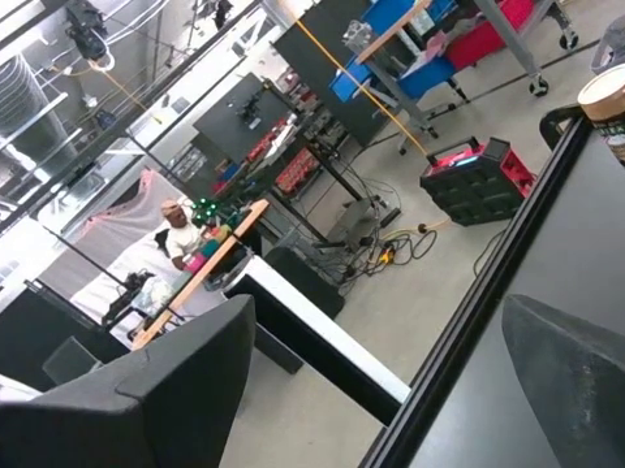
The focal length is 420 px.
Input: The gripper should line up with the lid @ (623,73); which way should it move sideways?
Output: right
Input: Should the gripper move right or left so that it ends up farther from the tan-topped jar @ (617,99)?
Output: left
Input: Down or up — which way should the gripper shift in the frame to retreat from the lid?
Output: down
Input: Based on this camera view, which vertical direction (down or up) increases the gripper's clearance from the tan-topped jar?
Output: down
